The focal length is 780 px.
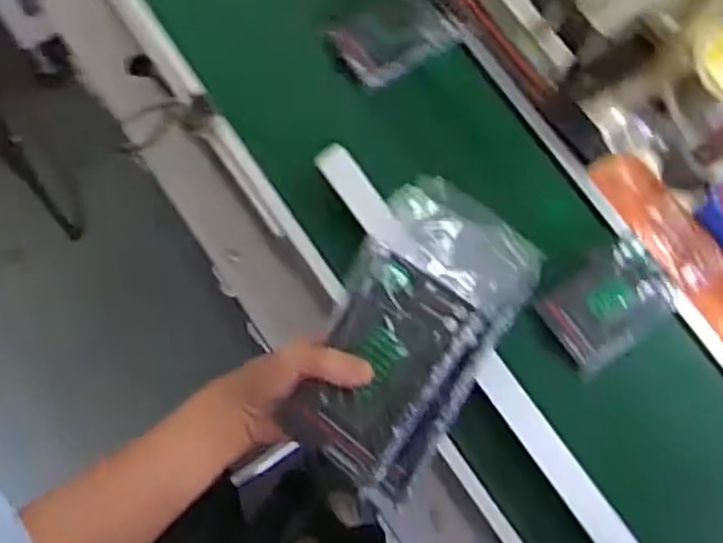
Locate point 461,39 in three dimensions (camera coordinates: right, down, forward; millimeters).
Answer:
(108, -249, 839)

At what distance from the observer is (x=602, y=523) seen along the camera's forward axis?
2.214 ft

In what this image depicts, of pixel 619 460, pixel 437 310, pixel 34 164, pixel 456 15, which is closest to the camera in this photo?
pixel 437 310

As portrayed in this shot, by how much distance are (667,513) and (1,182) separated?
4.430 ft

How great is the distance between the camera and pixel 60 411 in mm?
1579

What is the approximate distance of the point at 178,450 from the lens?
1.748 ft

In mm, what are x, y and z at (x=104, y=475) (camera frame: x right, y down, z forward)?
(-175, 139, 530)

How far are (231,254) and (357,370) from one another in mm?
405

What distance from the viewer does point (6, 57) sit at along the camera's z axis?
1.48 m

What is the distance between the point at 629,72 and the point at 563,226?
0.22 m

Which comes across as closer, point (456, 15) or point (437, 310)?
point (437, 310)

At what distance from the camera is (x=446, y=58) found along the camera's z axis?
2.804 feet

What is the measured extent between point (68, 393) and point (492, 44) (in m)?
1.17

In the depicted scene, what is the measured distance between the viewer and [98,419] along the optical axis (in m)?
1.59

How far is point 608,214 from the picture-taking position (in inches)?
31.72

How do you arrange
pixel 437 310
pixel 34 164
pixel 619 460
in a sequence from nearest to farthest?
pixel 437 310 → pixel 619 460 → pixel 34 164

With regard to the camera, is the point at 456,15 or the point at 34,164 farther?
the point at 34,164

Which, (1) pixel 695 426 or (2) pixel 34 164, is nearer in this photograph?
(1) pixel 695 426

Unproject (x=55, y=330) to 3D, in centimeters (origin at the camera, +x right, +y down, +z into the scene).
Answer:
(-62.5, 12.1, 158.6)

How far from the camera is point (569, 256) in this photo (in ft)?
2.63

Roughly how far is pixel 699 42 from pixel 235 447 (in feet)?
2.13

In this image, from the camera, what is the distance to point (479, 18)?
82.1 cm

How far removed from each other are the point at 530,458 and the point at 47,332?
47.00 inches
